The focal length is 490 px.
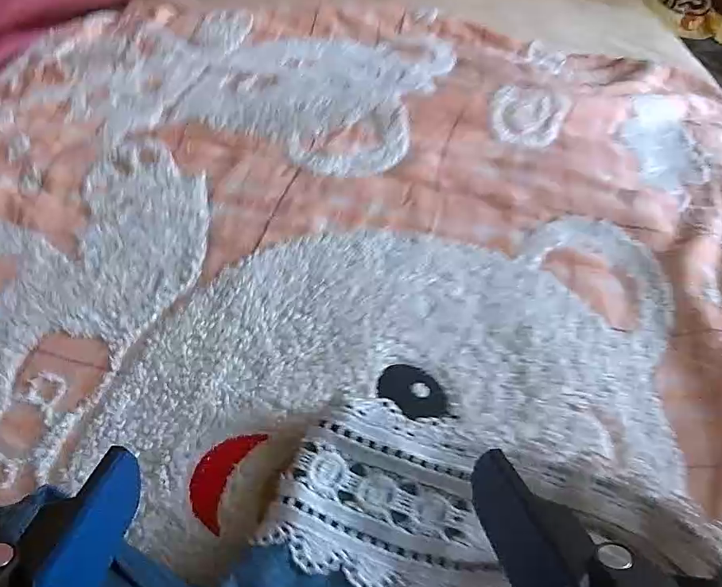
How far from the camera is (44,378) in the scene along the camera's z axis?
0.18 m

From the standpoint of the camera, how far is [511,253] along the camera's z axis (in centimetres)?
24.6

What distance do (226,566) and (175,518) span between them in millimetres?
27

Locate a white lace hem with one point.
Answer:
(376, 521)

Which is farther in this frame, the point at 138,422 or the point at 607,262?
the point at 607,262

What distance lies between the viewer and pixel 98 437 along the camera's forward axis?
171mm

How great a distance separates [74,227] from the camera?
241 millimetres

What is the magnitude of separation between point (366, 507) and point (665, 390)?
155 millimetres

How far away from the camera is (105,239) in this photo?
0.775 ft

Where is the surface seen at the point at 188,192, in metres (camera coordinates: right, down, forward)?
(-0.095, -0.058, 0.259)

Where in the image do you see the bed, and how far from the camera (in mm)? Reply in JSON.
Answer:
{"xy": [471, 187], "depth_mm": 276}

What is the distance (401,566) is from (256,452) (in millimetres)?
70

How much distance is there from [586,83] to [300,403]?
38.3 centimetres

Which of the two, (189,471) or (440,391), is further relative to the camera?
(440,391)

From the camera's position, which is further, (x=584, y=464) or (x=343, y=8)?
(x=343, y=8)

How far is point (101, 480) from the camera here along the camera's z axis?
3.49 inches

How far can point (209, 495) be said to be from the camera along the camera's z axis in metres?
0.16

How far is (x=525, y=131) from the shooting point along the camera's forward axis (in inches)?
12.42

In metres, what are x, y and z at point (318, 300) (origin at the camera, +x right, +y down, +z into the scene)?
(-0.019, 0.003, 0.219)
